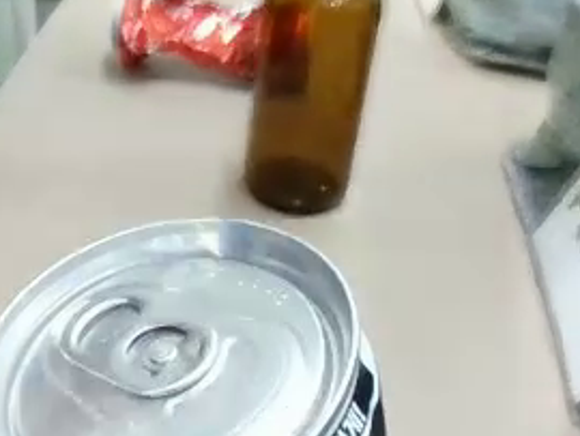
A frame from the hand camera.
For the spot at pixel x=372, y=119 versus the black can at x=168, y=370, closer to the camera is the black can at x=168, y=370.
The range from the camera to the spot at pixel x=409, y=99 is 48.4 centimetres.
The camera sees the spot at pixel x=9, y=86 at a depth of 44.8 centimetres.
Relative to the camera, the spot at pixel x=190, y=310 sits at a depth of 11.2 centimetres.
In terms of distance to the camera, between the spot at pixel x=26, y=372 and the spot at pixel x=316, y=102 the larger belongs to the spot at pixel x=316, y=102.
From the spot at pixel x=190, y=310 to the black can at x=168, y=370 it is 1.1 centimetres.
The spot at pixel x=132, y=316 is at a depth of 11.1 centimetres.
